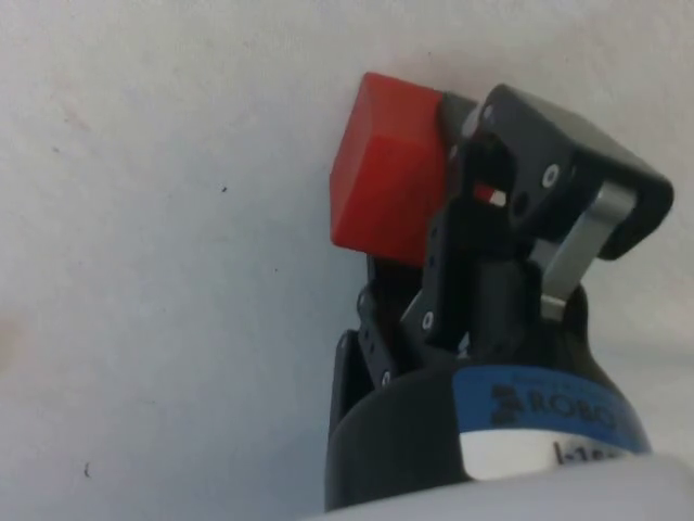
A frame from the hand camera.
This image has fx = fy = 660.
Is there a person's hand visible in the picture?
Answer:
No, there is no hand in view.
Need depth of the spot at (x=396, y=189) from the camera.
Answer:
Approximately 22.6 cm.
distance camera the spot at (x=60, y=378)
Answer:
35.4 cm.
Now find how far the spot at (x=647, y=113) is from the red cube near (x=385, y=174).
Answer:
12.3 cm
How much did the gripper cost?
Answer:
Can't tell from the photo.
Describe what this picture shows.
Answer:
A black robotic gripper with a blue and white label is at a red block on a pale surface marked with a few small dark specks.
Can you tell if the spot at (x=215, y=249) is closer to the camera than the red cube near (x=385, y=174)?
Answer:
No
